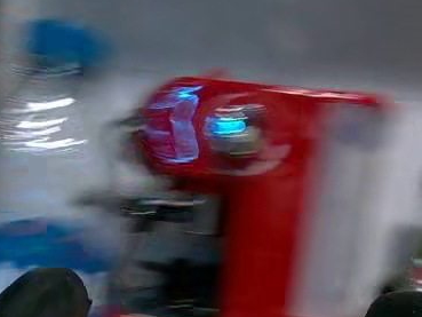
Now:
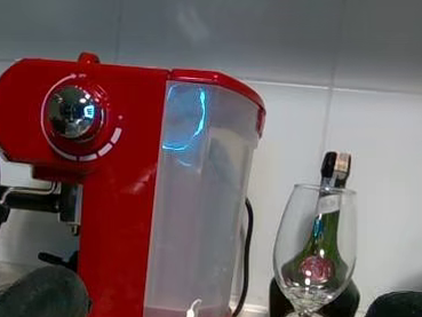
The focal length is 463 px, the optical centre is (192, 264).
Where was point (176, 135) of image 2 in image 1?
[331, 152]
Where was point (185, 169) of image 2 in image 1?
[335, 184]
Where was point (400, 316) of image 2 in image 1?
on the gripper
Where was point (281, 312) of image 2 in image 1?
out of view
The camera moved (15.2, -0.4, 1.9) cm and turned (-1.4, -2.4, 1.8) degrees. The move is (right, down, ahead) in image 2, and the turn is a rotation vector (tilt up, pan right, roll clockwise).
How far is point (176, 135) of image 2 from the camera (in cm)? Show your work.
Match in image 1: (331, 152)
Lens distortion: small
Without the rotation = (331, 152) rotated by (1.4, 2.4, -1.8) degrees = (350, 134)
Shift in x = 350 - 176 = 174 px
Pixels from centre = 350 - 192 = 158 px
Depth = (focal length · move right - pixels from centre · move ahead) / shift = (463 · 15.2 - 158 · 1.9) / 174 = (7037.6 - 300.2) / 174 = 6737.4 / 174 = 38.7 cm
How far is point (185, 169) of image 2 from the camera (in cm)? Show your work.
Match in image 1: (335, 184)
Lens distortion: small
Without the rotation = (335, 184) rotated by (1.4, 2.4, -1.8) degrees = (354, 166)
Shift in x = 354 - 185 = 169 px
Pixels from centre = 354 - 192 = 162 px
Depth = (focal length · move right - pixels from centre · move ahead) / shift = (463 · 15.2 - 162 · 1.9) / 169 = (7037.6 - 307.8) / 169 = 6729.8 / 169 = 39.8 cm
